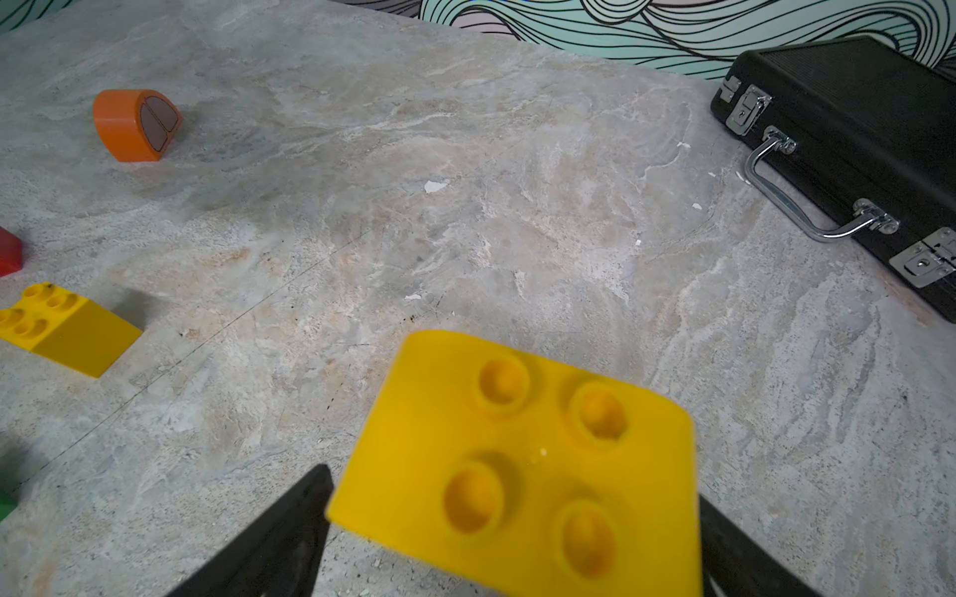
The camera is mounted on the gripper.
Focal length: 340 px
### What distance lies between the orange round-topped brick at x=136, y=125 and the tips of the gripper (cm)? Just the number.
40

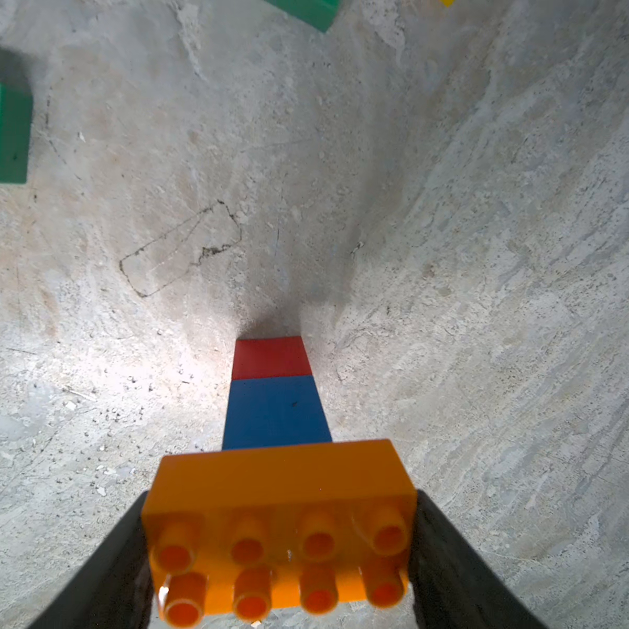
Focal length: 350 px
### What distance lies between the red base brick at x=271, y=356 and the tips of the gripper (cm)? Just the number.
7

